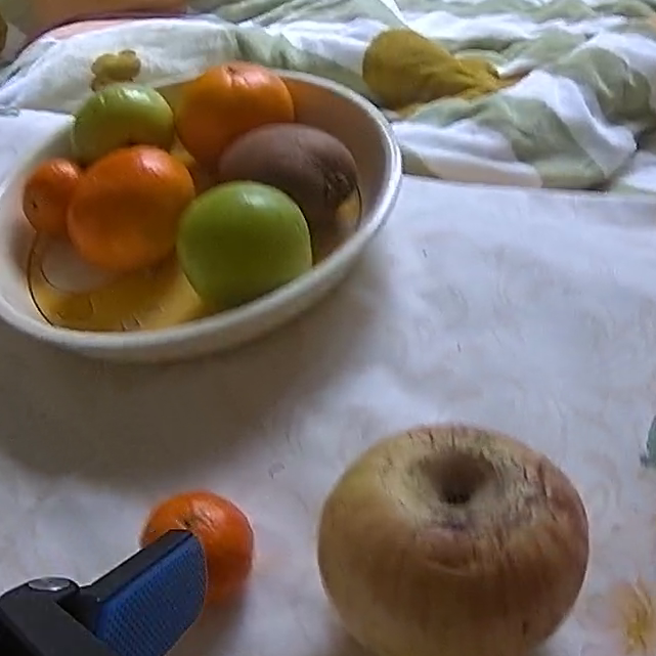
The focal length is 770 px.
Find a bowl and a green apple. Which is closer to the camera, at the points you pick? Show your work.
Bowl: pixel (5, 239), depth ≈ 30.8 cm
Green apple: pixel (244, 235), depth ≈ 26.4 cm
Compare the depths: 26.4 < 30.8
Closer to the camera: green apple
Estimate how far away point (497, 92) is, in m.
0.631
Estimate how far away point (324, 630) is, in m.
0.218
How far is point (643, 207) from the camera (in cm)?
35.4
